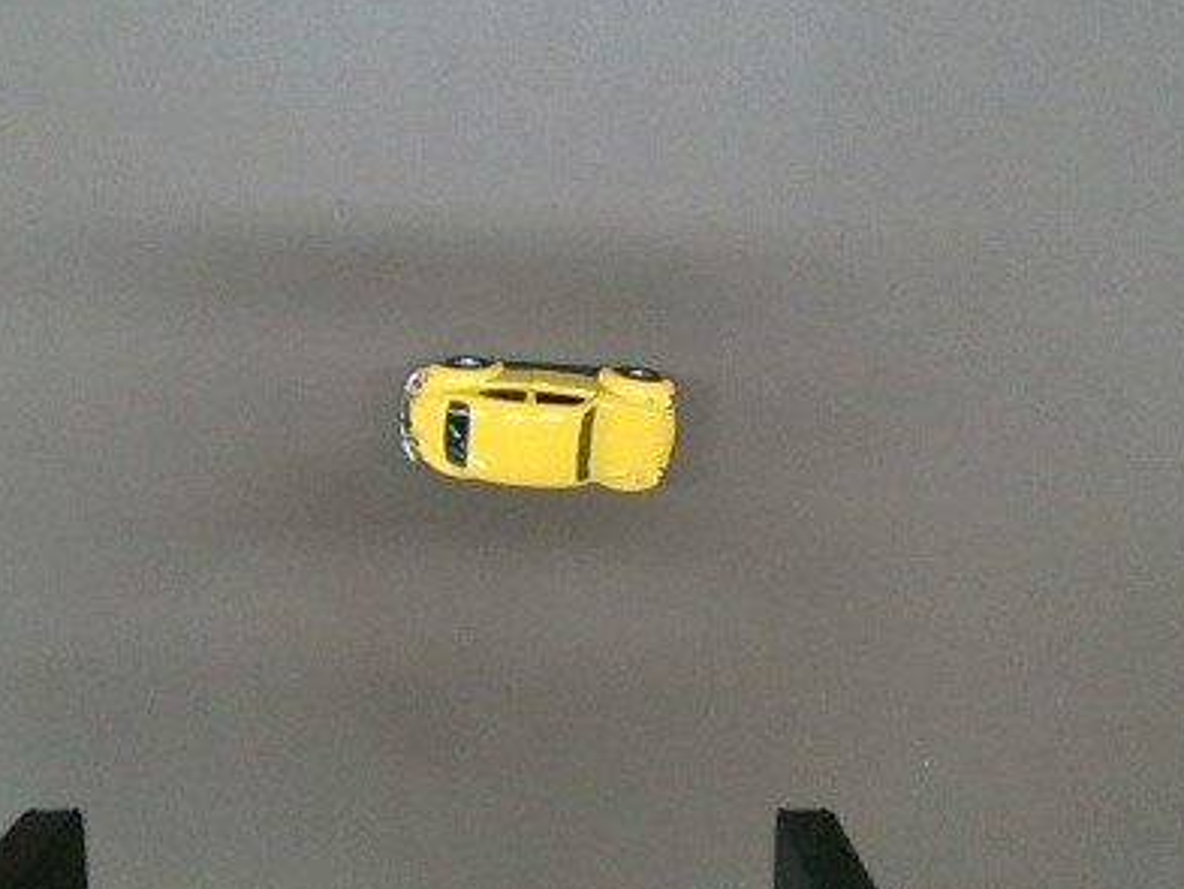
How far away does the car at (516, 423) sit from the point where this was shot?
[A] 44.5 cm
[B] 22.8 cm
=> A
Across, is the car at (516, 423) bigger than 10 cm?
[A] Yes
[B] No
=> B
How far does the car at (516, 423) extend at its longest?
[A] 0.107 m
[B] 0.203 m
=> A
